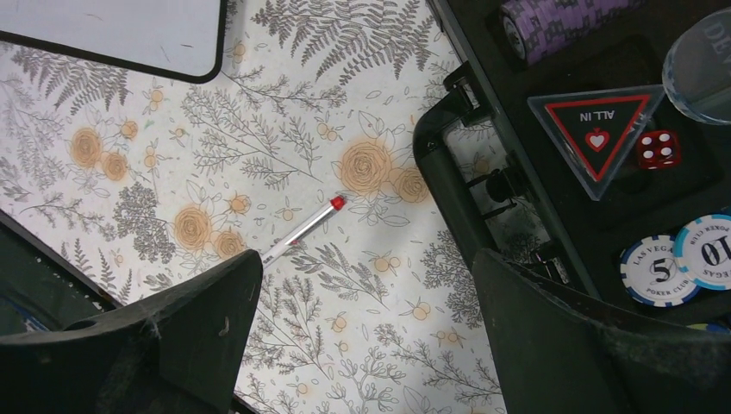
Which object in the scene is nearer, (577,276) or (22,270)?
(577,276)

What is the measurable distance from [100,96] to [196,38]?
150 mm

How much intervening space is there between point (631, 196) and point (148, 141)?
1.272 feet

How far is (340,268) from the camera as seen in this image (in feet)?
1.000

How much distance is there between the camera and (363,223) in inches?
11.76

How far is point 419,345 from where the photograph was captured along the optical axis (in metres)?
0.290

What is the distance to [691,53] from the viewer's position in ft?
0.612

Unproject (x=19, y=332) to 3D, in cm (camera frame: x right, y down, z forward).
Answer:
(-37.4, 12.9, 39.5)

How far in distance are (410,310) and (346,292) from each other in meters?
0.054

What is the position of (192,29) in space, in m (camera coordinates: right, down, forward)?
(-0.138, -0.142, 0.289)

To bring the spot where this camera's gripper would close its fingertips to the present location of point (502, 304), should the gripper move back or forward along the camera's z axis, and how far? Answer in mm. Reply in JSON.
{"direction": "back", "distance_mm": 33}

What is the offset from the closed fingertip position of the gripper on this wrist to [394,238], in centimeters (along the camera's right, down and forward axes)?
(2.1, 0.3, 14.3)

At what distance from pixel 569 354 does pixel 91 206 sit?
0.435 metres

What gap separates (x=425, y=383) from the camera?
0.290m

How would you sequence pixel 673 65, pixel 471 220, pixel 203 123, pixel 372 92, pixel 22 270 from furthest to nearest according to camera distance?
pixel 22 270 > pixel 203 123 > pixel 372 92 > pixel 471 220 > pixel 673 65

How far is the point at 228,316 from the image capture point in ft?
0.372

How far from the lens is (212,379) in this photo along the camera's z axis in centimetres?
10.3

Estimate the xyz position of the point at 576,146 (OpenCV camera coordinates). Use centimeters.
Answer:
(11.9, -3.7, 21.2)

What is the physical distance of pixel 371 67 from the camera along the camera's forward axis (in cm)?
29.3

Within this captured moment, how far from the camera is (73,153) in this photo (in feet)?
1.226

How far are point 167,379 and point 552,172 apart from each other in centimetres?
21.0

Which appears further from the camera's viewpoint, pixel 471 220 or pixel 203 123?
pixel 203 123

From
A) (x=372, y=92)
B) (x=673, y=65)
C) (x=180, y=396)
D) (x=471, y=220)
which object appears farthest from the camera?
(x=372, y=92)

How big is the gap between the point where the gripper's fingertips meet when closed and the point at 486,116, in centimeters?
13.3

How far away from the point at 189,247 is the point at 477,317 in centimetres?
25.8

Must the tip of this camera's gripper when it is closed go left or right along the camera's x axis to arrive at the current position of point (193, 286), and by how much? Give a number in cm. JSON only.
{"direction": "left", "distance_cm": 4.7}
